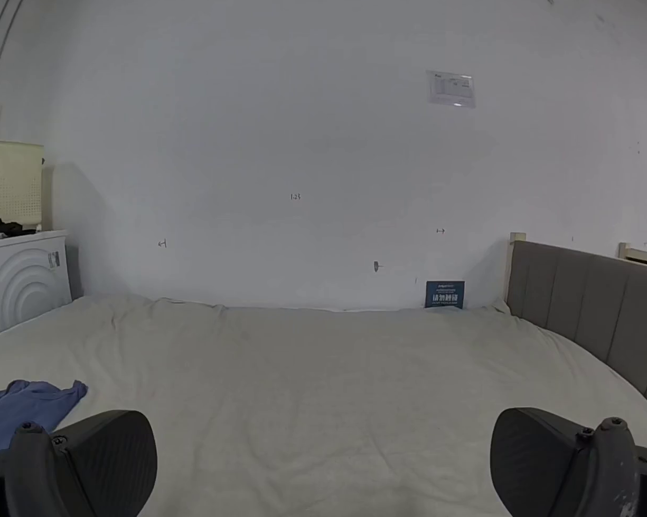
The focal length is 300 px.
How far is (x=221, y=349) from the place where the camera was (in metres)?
0.794

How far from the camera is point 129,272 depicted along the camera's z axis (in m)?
1.321

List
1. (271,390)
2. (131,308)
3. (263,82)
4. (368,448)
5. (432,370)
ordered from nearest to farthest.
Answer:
(368,448) < (271,390) < (432,370) < (131,308) < (263,82)

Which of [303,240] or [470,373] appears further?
[303,240]

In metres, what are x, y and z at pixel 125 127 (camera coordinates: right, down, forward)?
(-1.007, -0.675, 1.222)

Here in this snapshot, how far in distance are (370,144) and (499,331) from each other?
34.29 inches

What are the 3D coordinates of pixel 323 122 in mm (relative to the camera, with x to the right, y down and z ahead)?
(-1, -569, 1172)

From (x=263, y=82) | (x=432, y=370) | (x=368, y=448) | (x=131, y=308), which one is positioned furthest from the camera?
(x=263, y=82)

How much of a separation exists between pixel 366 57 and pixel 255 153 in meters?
0.649

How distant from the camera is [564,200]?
1130 mm

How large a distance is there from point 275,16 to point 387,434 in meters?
1.624

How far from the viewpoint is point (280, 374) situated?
67.5cm

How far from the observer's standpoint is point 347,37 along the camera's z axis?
110.4cm

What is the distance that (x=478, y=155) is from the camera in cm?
114.3

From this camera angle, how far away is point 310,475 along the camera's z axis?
37.5 cm

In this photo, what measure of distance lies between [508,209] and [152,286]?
1.710m

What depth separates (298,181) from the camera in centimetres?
121.2

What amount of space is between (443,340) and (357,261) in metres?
0.506

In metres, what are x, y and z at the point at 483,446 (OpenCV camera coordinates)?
(0.272, 0.319, 0.397)

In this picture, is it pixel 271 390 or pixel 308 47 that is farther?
pixel 308 47

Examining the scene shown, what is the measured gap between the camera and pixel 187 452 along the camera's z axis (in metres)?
0.393

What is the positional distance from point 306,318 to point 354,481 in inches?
29.16
